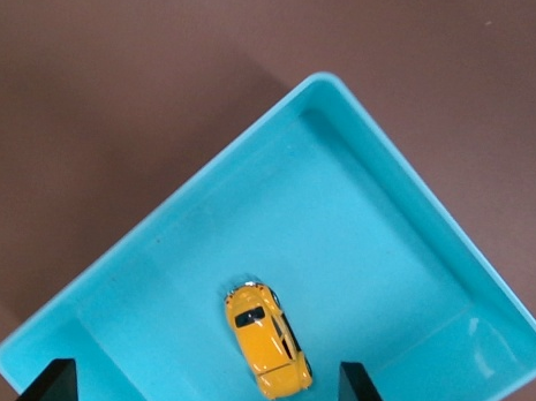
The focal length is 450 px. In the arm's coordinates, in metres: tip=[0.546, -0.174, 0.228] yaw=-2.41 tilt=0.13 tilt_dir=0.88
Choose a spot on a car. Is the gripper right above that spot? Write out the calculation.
Car: pixel (268, 342)
Going straight down, the gripper lands at: (260, 240)
Offset right in the image ≈ 0.008 m
Offset up in the image ≈ -0.079 m
Image right, in the arm's axes = (cos(yaw), sin(yaw)) = (cos(-2.41), sin(-2.41)) = (-0.744, -0.668)
Image up, in the arm's axes = (-sin(yaw), cos(yaw)) = (0.668, -0.744)
Move = offset right × image right + offset up × image up = 0.008 × (-0.744, -0.668) + (-0.079) × (0.668, -0.744) = (-0.059, 0.053) m
Target = tip + move = (0.546, -0.174) + (-0.059, 0.053) = (0.487, -0.121) m
Length of the move = √((-0.059)² + 0.053²) = 0.079 m
Lined up (within 0.02 m)? 0.079 ≥ 0.02, so no
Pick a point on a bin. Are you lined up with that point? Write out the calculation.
Bin: pixel (406, 179)
Going straight down, the gripper lands at: (260, 240)
Offset right in the image ≈ 0.102 m
Offset up in the image ≈ 0.060 m
Image right, in the arm's axes = (cos(yaw), sin(yaw)) = (cos(-2.41), sin(-2.41)) = (-0.744, -0.668)
Image up, in the arm's axes = (-sin(yaw), cos(yaw)) = (0.668, -0.744)
Move = offset right × image right + offset up × image up = 0.102 × (-0.744, -0.668) + 0.060 × (0.668, -0.744) = (-0.036, -0.113) m
Target = tip + move = (0.546, -0.174) + (-0.036, -0.113) = (0.510, -0.287) m
Length of the move = √((-0.036)² + (-0.113)²) = 0.119 m
Lined up (within 0.02 m)? 0.119 ≥ 0.02, so no
